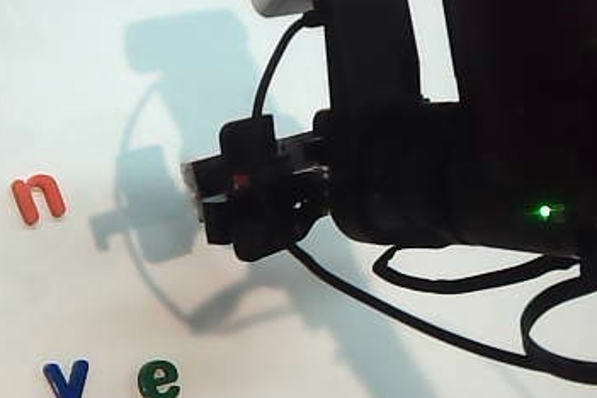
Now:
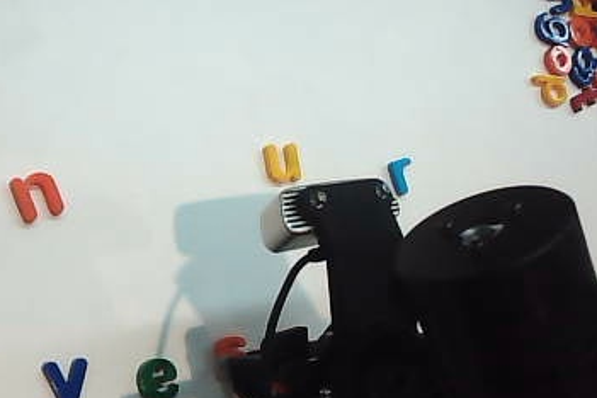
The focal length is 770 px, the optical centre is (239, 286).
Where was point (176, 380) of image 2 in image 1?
[177, 381]
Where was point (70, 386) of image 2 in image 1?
[71, 388]
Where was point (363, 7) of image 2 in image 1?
hidden
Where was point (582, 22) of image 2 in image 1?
hidden
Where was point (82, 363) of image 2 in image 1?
[83, 364]
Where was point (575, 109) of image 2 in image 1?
hidden
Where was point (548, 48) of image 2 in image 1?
hidden
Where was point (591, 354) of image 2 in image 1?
moved
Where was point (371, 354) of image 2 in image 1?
moved
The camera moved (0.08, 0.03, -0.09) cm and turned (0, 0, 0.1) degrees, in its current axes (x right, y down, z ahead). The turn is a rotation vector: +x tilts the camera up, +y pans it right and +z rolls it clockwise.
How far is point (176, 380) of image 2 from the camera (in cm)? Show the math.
Same point in image 1: (177, 381)
Lens distortion: small
With the camera's turn undone = (177, 381) rotated by (0, 0, -0.1) degrees = (177, 381)
Shift in x = 177 - 176 = 1 px, too small to triangulate
Estimated depth ≈ 42.9 cm
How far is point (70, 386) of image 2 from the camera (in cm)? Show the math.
Same point in image 1: (71, 388)
Lens distortion: small
With the camera's turn undone = (71, 388) rotated by (0, 0, -0.1) degrees = (71, 388)
Shift in y = 388 - 386 = 2 px, too small to triangulate
Estimated depth ≈ 39.9 cm
